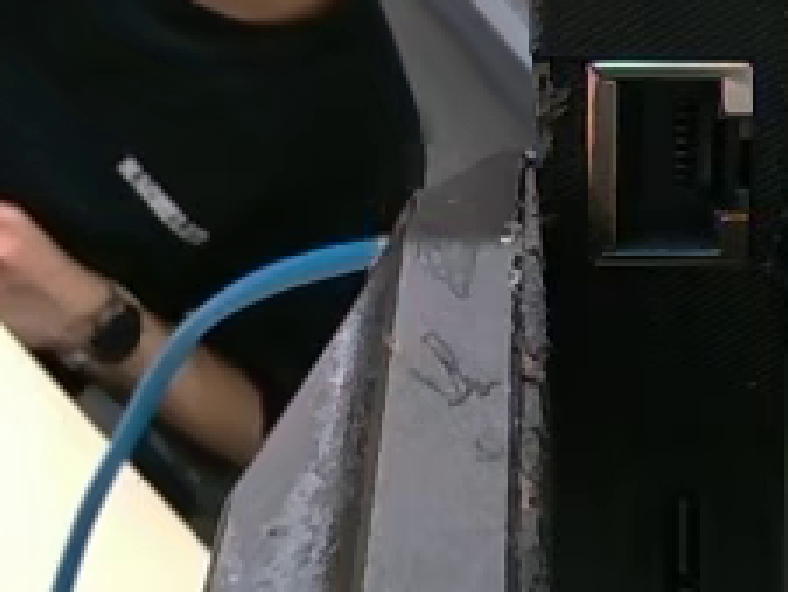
Question: Which side of the image centre has room free of the port at (667, 124), left or right?
Answer: left

Question: To approach the small black box at (667, 54), should a gripper at the image's centre head left or right in the picture?
Answer: right

